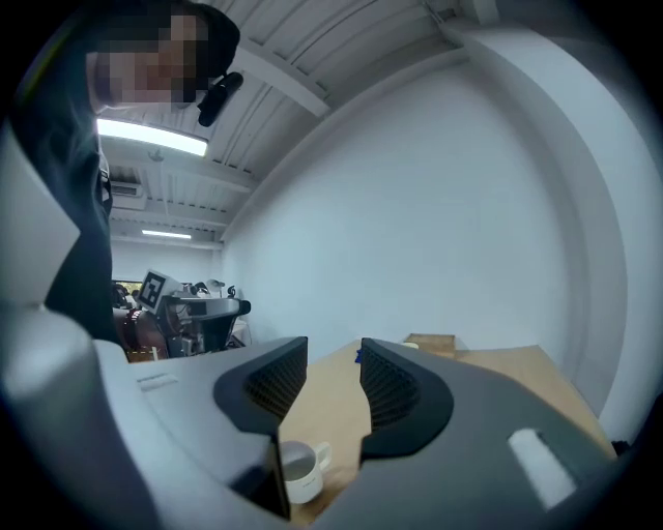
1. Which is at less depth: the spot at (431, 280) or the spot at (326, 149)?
the spot at (431, 280)
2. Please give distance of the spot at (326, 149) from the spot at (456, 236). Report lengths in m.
1.31 m
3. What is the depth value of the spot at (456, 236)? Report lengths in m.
0.62 m
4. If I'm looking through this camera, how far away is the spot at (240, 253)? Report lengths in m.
2.65 m
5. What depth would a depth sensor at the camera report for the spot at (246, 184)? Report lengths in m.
2.16 m
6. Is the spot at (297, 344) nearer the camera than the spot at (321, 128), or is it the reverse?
the spot at (297, 344)
